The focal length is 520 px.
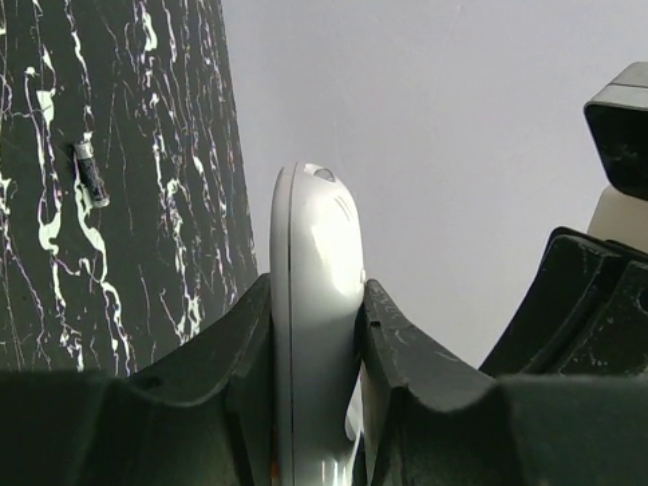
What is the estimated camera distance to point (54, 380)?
0.034 meters

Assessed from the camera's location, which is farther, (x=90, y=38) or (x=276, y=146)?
(x=276, y=146)

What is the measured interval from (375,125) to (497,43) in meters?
0.206

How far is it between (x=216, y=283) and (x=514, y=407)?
0.541 m

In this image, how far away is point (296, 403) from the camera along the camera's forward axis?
109 mm

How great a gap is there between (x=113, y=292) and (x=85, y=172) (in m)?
0.083

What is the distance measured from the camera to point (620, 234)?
18.5 cm

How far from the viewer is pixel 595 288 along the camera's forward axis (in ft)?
0.542

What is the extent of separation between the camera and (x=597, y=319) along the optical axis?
0.518 ft

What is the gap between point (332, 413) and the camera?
4.38 inches

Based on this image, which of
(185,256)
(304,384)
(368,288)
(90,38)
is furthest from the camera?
(185,256)

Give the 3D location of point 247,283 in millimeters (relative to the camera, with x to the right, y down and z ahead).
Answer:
(-99, 51, 676)

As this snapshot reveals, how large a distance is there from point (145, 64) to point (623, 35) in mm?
641

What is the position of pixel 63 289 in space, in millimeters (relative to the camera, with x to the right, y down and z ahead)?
(-149, 27, 298)

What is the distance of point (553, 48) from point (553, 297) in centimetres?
66.5

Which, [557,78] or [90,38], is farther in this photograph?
[557,78]

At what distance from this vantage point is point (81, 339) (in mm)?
311

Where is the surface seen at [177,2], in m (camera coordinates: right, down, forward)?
(-0.153, -0.252, 0.532)

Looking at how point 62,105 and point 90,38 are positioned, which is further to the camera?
point 90,38

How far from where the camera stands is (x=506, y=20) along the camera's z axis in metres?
0.722

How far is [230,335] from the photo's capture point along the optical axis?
0.318 ft

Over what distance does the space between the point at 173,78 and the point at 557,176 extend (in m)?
0.535

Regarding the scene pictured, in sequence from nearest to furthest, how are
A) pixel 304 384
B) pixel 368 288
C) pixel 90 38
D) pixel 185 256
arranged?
pixel 304 384 < pixel 368 288 < pixel 90 38 < pixel 185 256
